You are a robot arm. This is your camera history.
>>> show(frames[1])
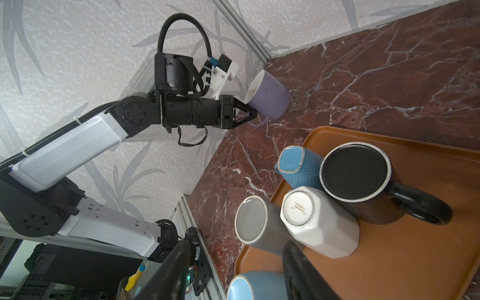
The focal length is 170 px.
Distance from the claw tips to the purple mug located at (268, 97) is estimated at 34.0 cm.
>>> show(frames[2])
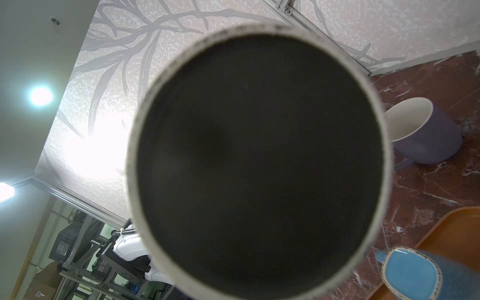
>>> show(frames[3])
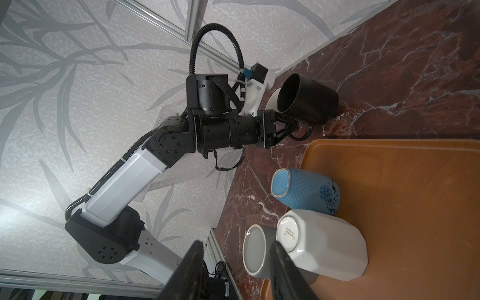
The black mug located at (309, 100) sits 32.6 cm from the gripper's fingertips.
